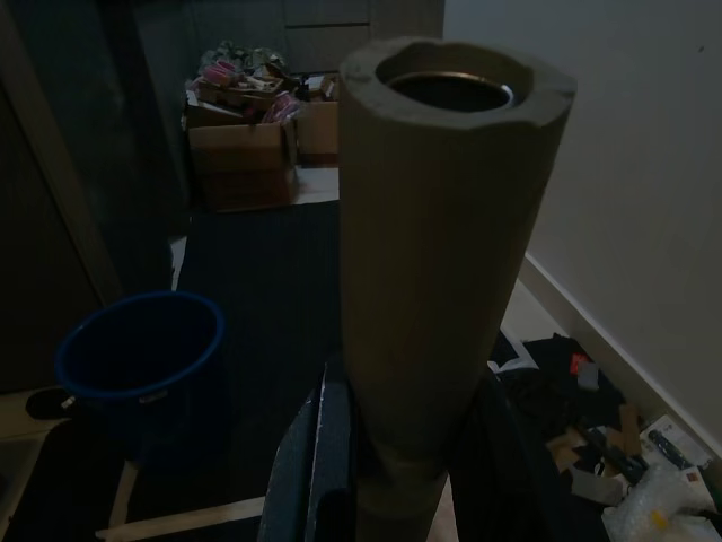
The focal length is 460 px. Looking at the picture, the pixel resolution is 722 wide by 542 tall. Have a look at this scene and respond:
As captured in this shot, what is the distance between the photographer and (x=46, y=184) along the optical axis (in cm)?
81.4

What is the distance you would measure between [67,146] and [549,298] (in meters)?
1.15

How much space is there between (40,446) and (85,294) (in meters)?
0.32

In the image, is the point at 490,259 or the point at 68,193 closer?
the point at 490,259

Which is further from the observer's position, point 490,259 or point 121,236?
point 121,236

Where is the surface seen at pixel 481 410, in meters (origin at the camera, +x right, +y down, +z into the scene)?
(0.021, 0.025, 0.079)

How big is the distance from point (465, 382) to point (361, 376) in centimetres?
1.6

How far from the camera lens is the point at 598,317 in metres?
1.06

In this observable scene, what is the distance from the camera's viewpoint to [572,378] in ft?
3.40

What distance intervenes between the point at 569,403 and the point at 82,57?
3.955 ft

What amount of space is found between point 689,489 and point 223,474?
80.0 centimetres

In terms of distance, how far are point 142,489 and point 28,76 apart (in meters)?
0.73

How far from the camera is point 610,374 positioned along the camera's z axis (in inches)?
40.18

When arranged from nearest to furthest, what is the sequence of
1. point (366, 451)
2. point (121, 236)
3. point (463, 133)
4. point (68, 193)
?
point (463, 133) → point (366, 451) → point (68, 193) → point (121, 236)

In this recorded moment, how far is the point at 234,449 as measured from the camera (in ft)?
2.98

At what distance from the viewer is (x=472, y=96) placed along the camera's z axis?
0.232 ft

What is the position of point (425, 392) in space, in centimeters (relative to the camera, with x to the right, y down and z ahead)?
(1.0, 1.9, 7.1)

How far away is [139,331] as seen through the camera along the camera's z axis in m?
0.92

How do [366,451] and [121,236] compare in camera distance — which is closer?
[366,451]

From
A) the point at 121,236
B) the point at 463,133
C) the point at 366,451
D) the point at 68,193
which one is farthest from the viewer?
the point at 121,236

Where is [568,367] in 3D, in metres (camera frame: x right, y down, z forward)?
(0.485, 0.238, 1.070)

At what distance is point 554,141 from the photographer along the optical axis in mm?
65

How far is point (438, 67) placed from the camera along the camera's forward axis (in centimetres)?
7.2
